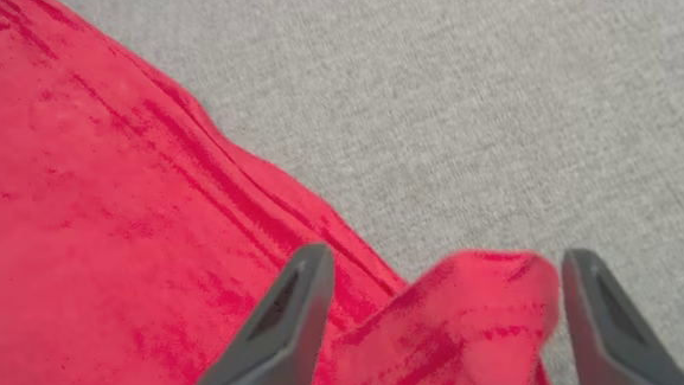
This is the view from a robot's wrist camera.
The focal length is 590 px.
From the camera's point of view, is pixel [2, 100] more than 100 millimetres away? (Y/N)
Y

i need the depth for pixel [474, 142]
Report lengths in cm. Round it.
17 centimetres

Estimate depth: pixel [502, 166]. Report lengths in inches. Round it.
7 inches

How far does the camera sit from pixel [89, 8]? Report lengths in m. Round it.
0.26 metres

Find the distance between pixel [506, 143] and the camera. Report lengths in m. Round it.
0.17 metres

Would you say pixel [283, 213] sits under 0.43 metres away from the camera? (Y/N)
Y

